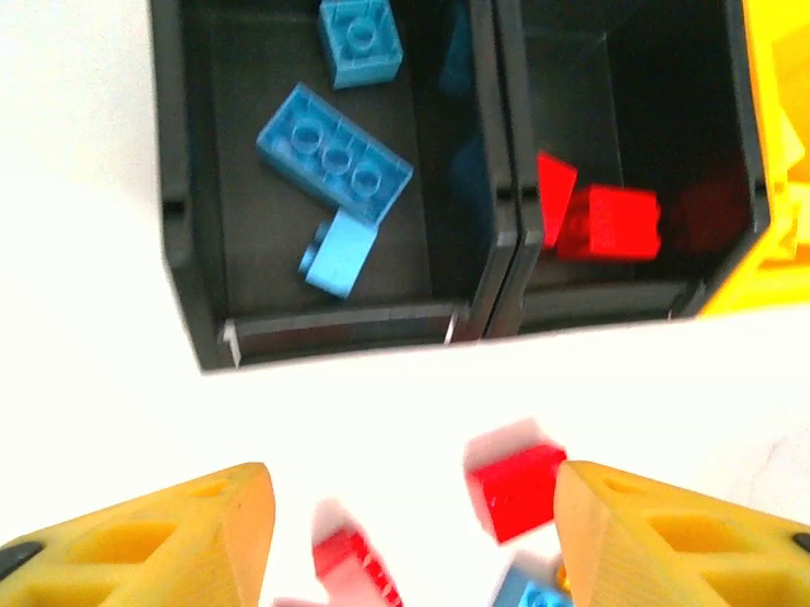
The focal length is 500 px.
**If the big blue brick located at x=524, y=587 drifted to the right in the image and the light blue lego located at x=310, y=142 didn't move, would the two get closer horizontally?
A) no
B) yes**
A

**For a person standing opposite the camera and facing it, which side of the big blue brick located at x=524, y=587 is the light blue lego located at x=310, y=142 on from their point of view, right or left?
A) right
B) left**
A

